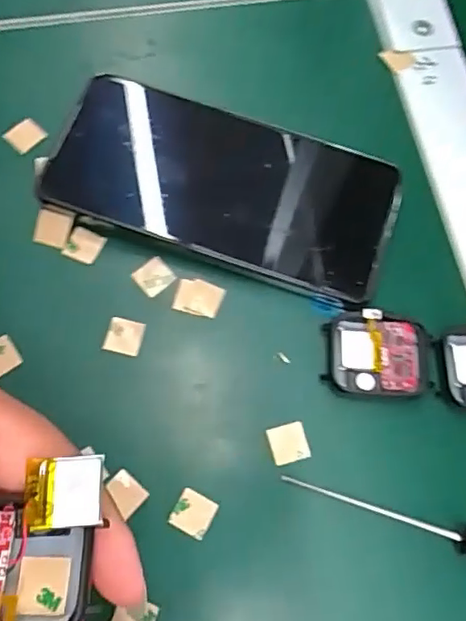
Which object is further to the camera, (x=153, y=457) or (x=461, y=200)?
(x=461, y=200)

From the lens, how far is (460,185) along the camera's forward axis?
14.38 inches

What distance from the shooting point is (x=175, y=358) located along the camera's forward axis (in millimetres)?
256

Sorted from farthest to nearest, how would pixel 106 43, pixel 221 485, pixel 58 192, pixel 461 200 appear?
pixel 461 200, pixel 106 43, pixel 58 192, pixel 221 485

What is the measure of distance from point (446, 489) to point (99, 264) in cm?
18.3

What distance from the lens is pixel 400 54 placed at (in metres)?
0.31

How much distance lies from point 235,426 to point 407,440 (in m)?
0.07

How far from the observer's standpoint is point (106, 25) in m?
0.31

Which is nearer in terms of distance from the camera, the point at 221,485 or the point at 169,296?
the point at 221,485

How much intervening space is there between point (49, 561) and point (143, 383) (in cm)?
9.1

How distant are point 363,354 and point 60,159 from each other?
0.549 ft

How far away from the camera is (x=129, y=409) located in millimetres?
248

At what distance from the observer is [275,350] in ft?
0.85

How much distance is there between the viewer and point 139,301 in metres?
0.27

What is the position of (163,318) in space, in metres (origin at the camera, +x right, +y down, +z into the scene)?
(-0.032, 0.004, 0.262)

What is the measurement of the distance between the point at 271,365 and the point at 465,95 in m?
0.20

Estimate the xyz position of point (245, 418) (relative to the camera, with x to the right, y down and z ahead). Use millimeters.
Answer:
(6, 47, 249)

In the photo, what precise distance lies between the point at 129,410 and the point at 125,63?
18.7cm

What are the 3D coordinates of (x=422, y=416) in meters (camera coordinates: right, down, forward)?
(0.083, 0.046, 0.249)

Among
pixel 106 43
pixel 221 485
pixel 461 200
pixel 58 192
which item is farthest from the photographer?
pixel 461 200

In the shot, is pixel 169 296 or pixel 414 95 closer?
pixel 169 296

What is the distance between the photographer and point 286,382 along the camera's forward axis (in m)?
0.26

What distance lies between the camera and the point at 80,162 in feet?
0.89
